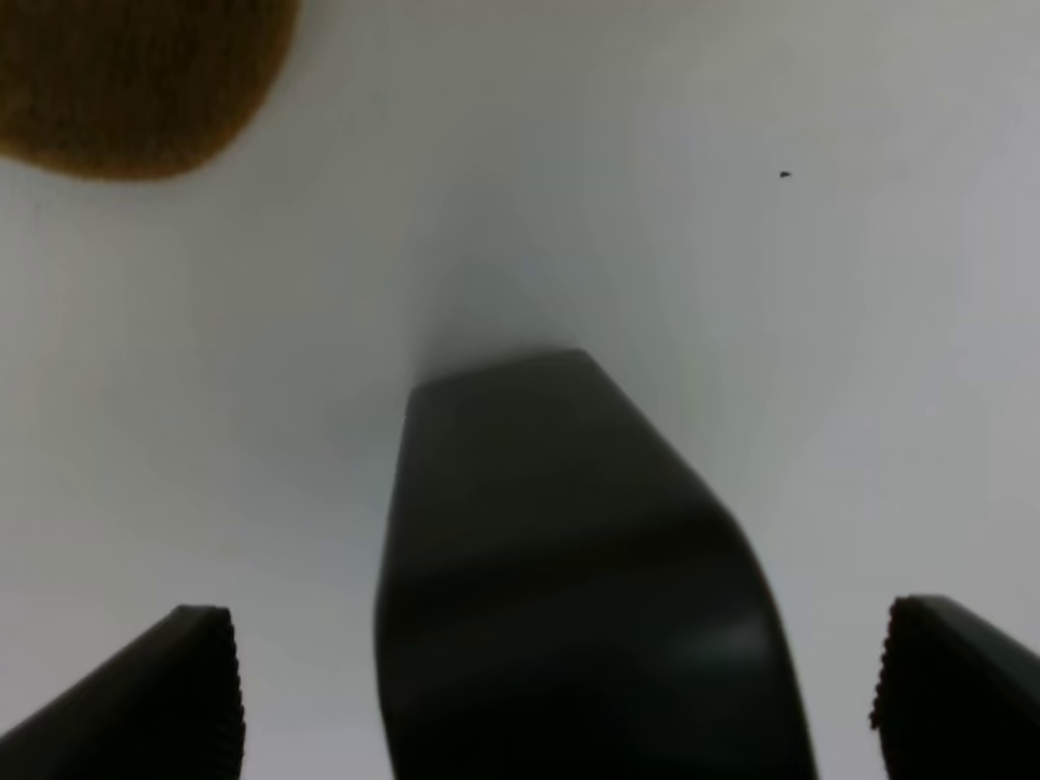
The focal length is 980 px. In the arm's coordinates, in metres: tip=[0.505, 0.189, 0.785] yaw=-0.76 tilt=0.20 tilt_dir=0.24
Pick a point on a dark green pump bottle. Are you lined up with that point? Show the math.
Dark green pump bottle: at (569, 520)
Spot straight below the gripper: (513, 491)
Gap right in the picture ≈ -0.002 m
Gap up in the picture ≈ 0.026 m (as if seen from straight overhead; perspective puts the point's pixel below the landing spot)
Picture right, in the arm's axes = (cos(yaw), sin(yaw)) = (cos(-0.76), sin(-0.76)) = (0.725, -0.689)
Picture up, in the arm's axes = (-sin(yaw), cos(yaw)) = (0.689, 0.725)
Move = gap right × picture right + gap up × picture up = -0.002 × (0.725, -0.689) + 0.026 × (0.689, 0.725) = (0.016, 0.020) m
Goal = tip + move = (0.505, 0.189) + (0.016, 0.020) = (0.521, 0.209) m
Length of the move = √(0.016² + 0.020²) = 0.026 m
Lined up (within 0.02 m)? 0.026 ≥ 0.02, so no
